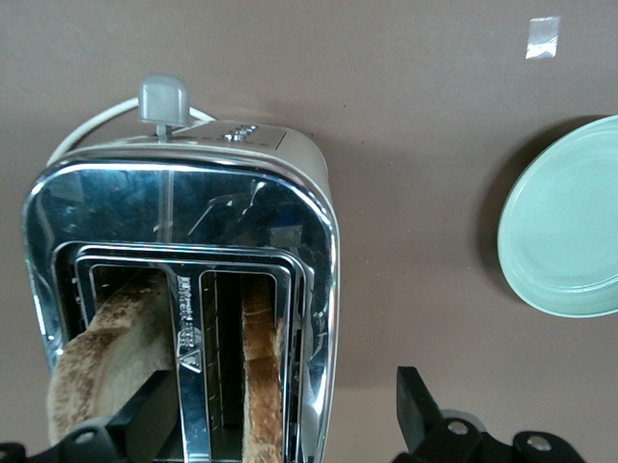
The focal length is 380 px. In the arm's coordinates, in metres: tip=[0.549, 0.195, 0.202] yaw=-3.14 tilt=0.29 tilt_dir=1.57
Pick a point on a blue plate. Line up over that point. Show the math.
Blue plate: pixel (558, 221)
Where the gripper would land: (291, 334)
Offset right in the picture ~ 0.249 m
Offset up in the picture ~ -0.004 m
Picture right, in the arm's axes = (cos(yaw), sin(yaw)) = (cos(-3.14), sin(-3.14)) = (-1.000, -0.002)
Picture up, in the arm's axes = (-sin(yaw), cos(yaw)) = (0.002, -1.000)
Move = offset right * picture right + offset up * picture up = 0.249 * (-1.000, -0.002) + (-0.004) * (0.002, -1.000) = (-0.249, 0.004) m
Goal = tip + move = (0.549, 0.195) + (-0.249, 0.004) = (0.300, 0.199) m
Length of the move = sqrt((-0.249)**2 + 0.004**2) = 0.249 m
Lined up already (within 0.02 m)? 0.249 >= 0.02, so no
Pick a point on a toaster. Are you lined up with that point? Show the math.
Toaster: pixel (210, 203)
Where the gripper would land: (291, 334)
Offset right in the picture ~ -0.033 m
Offset up in the picture ~ 0.072 m
Picture right, in the arm's axes = (cos(yaw), sin(yaw)) = (cos(-3.14), sin(-3.14)) = (-1.000, -0.002)
Picture up, in the arm's axes = (-sin(yaw), cos(yaw)) = (0.002, -1.000)
Move = offset right * picture right + offset up * picture up = -0.033 * (-1.000, -0.002) + 0.072 * (0.002, -1.000) = (0.033, -0.072) m
Goal = tip + move = (0.549, 0.195) + (0.033, -0.072) = (0.582, 0.123) m
Length of the move = sqrt(0.033**2 + (-0.072)**2) = 0.079 m
Lined up (within 0.02 m)? 0.079 >= 0.02, so no
